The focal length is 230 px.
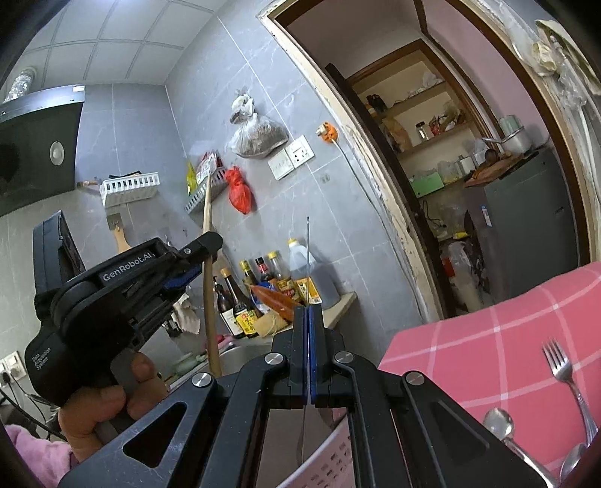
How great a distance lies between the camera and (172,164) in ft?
3.192

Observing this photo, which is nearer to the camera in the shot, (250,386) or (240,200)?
(250,386)

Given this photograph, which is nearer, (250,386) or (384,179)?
(250,386)

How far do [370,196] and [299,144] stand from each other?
290 mm

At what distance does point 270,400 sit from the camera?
0.068m

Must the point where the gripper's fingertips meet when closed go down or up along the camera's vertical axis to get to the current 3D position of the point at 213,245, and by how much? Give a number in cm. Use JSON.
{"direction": "up", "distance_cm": 4.3}

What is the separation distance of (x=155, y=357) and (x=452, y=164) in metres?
2.189

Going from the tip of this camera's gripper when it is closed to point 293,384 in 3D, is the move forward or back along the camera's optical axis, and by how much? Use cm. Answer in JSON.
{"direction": "back", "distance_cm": 5.7}

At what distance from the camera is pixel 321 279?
73.2 cm

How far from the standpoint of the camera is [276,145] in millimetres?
723

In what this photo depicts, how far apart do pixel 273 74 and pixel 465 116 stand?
159.9 cm

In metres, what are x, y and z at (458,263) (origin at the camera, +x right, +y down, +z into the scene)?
(1.036, 0.066, 1.279)

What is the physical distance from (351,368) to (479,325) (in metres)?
0.312

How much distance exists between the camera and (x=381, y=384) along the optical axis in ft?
0.210

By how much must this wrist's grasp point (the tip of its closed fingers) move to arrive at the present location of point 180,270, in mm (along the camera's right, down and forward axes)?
(-86, -25, 17)

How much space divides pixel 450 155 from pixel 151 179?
2032mm

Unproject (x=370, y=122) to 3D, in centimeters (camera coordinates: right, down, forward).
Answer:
(45.6, -87.6, 131.6)

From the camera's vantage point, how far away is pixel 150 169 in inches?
34.13

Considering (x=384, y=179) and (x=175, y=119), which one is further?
(x=175, y=119)

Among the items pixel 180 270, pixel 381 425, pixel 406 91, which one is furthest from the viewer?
pixel 406 91

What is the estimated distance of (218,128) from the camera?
2.871 ft

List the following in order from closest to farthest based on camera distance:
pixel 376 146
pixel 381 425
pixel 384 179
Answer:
pixel 381 425 < pixel 384 179 < pixel 376 146

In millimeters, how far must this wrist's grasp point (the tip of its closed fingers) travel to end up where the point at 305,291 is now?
634

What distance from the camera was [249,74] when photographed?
28.15 inches

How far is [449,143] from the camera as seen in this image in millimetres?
1461

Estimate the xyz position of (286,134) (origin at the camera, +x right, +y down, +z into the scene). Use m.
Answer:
(-0.052, -0.409, 0.717)

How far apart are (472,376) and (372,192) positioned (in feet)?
1.836
